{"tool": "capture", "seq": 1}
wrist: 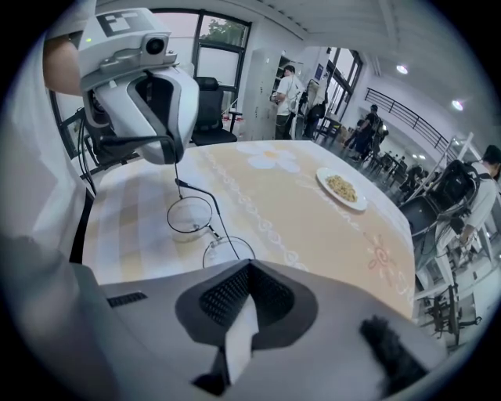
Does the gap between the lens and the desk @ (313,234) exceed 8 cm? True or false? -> True
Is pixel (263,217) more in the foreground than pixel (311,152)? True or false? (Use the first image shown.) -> True
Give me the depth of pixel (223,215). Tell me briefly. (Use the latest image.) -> The photo places pixel (223,215) at a depth of 15.0 cm.
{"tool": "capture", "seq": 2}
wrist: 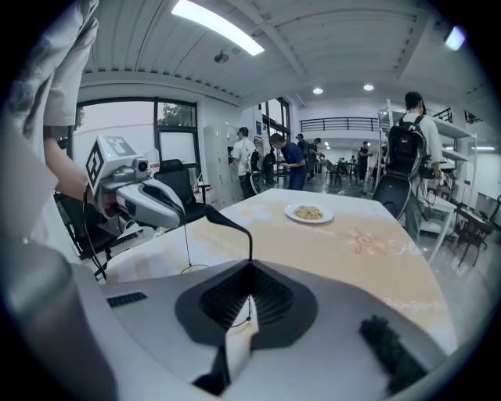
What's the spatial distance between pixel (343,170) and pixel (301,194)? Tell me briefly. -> Between pixel (343,170) and pixel (301,194), the distance is 423.3 cm.
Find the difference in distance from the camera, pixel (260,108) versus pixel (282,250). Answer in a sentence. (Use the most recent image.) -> From the viewpoint, pixel (260,108) is farther than pixel (282,250) by approximately 327.3 cm.
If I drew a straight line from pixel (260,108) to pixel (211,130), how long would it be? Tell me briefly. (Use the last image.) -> As the crow flies, pixel (260,108) to pixel (211,130) is 251.6 cm.
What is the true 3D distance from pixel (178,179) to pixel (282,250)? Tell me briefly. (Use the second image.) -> As the crow flies, pixel (178,179) to pixel (282,250) is 177.9 cm.
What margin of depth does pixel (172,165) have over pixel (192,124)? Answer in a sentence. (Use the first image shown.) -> Subtracting the depth of pixel (192,124) from that of pixel (172,165) gives 12.5 cm.
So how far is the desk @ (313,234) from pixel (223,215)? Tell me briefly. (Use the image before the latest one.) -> The desk @ (313,234) and pixel (223,215) are 12.9 cm apart.
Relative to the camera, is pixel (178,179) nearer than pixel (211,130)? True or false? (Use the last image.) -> True
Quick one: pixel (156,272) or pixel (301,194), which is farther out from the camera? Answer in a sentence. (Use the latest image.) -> Of pixel (301,194) and pixel (156,272), the one with the larger depth is pixel (301,194).
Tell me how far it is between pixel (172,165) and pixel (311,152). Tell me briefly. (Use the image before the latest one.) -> The Euclidean distance from pixel (172,165) to pixel (311,152) measures 44.9 cm.
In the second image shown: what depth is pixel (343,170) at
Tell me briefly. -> The camera depth at pixel (343,170) is 347.2 cm.
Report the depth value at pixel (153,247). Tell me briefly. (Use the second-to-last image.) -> Pixel (153,247) appears at a camera distance of 10.1 cm.
